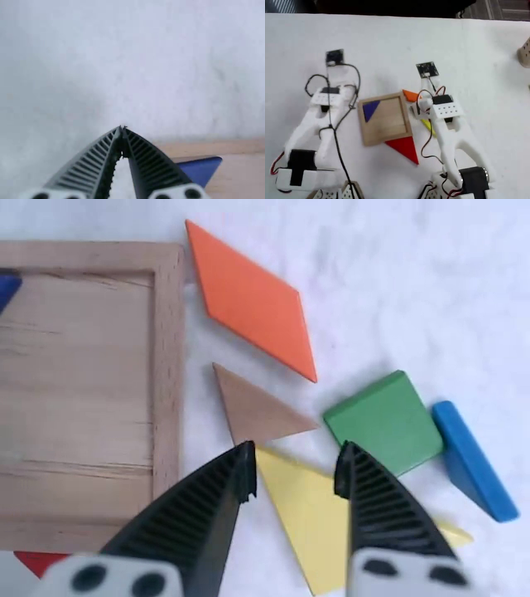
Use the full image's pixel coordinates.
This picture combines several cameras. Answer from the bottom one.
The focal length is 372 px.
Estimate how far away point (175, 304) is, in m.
0.146
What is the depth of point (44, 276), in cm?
14.3
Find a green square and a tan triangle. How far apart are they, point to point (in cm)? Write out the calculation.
Green square: at (385, 421), depth: about 14.3 cm
Tan triangle: at (258, 416), depth: about 14.4 cm
Gap in the image plane: about 4.9 cm
Depth gap = 14.4 - 14.3 = 0.1 cm
Straight-line distance = sqrt(gap in the image plane^2 + depth gap^2) = sqrt(4.9^2 + 0.1^2) = 4.9 cm
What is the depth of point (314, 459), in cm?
15.6
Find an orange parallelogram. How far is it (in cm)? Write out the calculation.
Position in the image: (252, 298)
Opposite edges: (231, 331), (270, 272)
Apparent span = sqrt((270 - 231)^2 + (331 - 272)^2) = 71 px
Actual span: about 2.5 cm
Depth = focal length * actual span / apparent span = 372 * 2.5 / 71 = 13.1 cm
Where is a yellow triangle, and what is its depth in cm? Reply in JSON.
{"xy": [311, 523], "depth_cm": 15.1}
